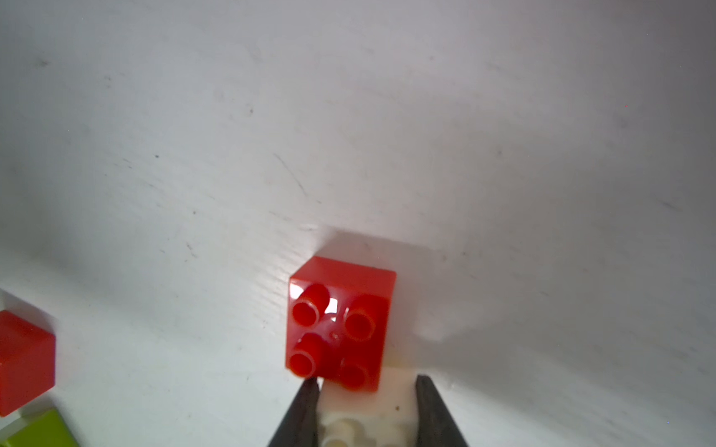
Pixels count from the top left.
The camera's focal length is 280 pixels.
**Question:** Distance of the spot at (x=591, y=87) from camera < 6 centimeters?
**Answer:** nope

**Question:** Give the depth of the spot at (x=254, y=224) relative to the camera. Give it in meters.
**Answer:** Roughly 0.101 meters.

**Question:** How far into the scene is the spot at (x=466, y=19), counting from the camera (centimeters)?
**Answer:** The camera is 7.8 centimeters from the spot at (x=466, y=19).

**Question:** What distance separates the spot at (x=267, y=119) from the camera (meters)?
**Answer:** 0.092 meters from the camera.

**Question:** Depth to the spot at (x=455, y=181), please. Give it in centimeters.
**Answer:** Maybe 8.7 centimeters.

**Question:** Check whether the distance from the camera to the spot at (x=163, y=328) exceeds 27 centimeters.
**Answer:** nope

